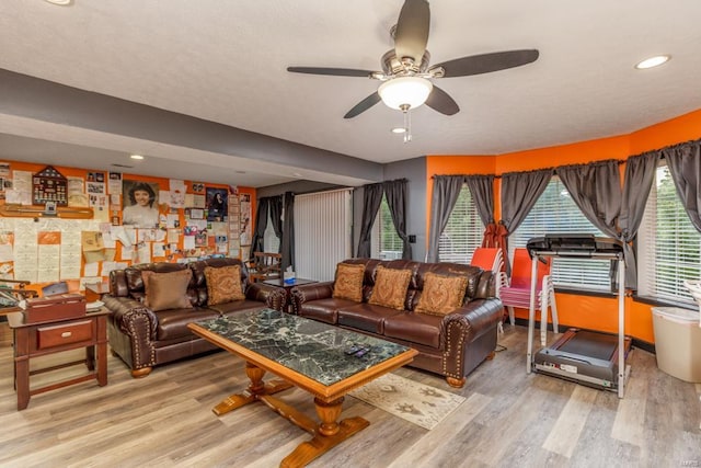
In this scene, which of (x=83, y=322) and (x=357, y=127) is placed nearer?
(x=83, y=322)

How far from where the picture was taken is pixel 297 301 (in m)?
4.21

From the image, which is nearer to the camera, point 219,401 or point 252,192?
point 219,401

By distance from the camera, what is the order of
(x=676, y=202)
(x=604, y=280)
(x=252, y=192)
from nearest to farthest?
(x=676, y=202), (x=604, y=280), (x=252, y=192)

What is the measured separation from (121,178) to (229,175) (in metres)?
1.81

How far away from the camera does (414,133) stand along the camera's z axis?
153 inches

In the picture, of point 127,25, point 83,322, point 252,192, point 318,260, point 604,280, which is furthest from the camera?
point 252,192

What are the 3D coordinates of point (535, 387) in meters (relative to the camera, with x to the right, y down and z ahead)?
(1.60, 1.33, 2.92)

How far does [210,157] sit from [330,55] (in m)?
2.13

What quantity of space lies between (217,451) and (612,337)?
4.11m

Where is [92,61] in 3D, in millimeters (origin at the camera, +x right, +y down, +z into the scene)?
(-1742, -1161, 2279)

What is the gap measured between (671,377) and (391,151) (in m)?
3.82

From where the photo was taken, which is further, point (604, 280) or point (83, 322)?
point (604, 280)

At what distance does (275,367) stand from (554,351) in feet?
8.96

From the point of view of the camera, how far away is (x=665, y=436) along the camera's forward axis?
86.4 inches

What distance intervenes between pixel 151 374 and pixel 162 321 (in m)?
0.47

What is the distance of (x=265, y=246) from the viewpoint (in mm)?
7754

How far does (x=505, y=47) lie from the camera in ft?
6.91

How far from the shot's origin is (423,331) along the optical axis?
308 centimetres

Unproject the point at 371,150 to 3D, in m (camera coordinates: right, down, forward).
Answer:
(0.30, -1.16, 4.72)

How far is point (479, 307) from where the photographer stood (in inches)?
127

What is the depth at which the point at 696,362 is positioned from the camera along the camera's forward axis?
2.99 meters

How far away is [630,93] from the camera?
2.81m
